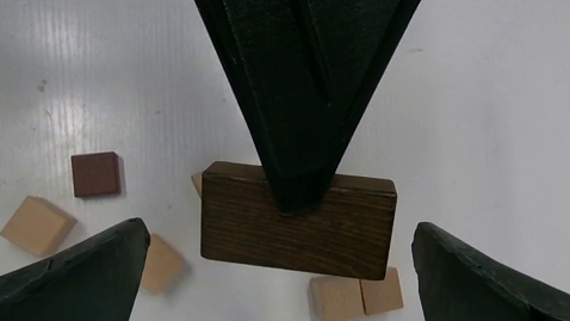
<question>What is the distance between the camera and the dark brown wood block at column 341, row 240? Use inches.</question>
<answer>5.7</answer>
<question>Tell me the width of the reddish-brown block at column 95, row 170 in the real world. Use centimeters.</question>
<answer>3.2</answer>
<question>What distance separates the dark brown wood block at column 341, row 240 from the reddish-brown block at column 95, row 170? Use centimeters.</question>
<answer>24.1</answer>
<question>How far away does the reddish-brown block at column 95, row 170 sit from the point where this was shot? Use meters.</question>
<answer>0.328</answer>
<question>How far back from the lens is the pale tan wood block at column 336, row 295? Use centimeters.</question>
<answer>33.9</answer>
